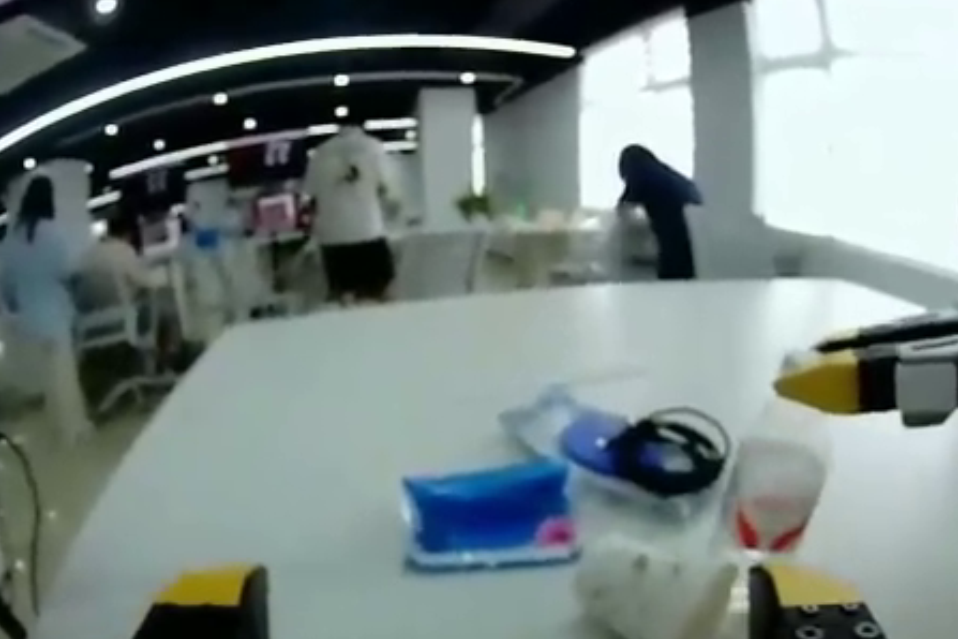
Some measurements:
Say how far the blue packet at (502, 517) is from the paper cup at (661, 599). Use inches.
Roughly 6.1 inches in a straight line.
wondering how long the blue packet at (502, 517) is
Use inches.
Estimated 5.0 inches.
